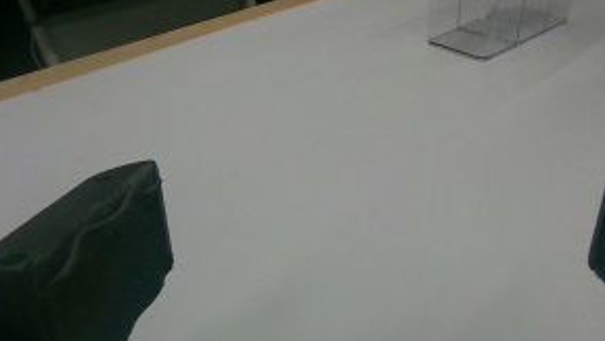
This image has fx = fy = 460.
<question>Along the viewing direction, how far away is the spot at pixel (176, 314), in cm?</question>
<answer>18.7</answer>
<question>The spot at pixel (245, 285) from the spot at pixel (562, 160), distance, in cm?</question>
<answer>18.3</answer>
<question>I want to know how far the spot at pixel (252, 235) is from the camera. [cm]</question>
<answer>22.0</answer>
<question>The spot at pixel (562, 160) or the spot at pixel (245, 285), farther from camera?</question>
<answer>spot at pixel (562, 160)</answer>
